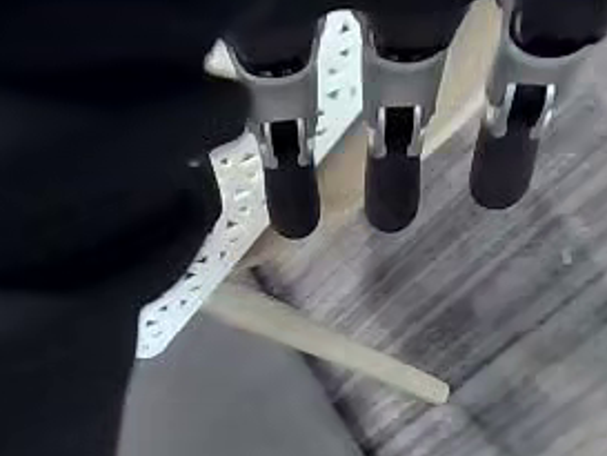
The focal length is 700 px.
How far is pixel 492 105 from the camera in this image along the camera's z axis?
143mm

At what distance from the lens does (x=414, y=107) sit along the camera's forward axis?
14.7 centimetres

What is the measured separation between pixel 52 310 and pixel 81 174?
11 millimetres

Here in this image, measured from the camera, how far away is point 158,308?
20.9 cm

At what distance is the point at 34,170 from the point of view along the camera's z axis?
0.054 meters

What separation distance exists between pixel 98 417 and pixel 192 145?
0.029 meters

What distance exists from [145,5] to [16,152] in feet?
0.049

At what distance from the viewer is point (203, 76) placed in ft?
0.209

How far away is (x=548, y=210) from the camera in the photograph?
562 millimetres

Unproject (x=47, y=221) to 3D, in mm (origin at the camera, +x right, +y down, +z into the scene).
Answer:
(-20, 0, 56)

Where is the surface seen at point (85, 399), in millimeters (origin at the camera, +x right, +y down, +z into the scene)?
(-21, 16, 65)

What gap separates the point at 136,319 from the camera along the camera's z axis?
0.219 ft

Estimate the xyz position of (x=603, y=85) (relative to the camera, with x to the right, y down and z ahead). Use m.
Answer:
(0.230, -0.106, 0.571)

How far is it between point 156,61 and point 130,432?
0.293 m

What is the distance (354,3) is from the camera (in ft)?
0.246

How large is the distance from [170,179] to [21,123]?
0.054ft

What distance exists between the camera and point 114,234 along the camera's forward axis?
0.199 ft

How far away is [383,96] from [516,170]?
0.104 ft
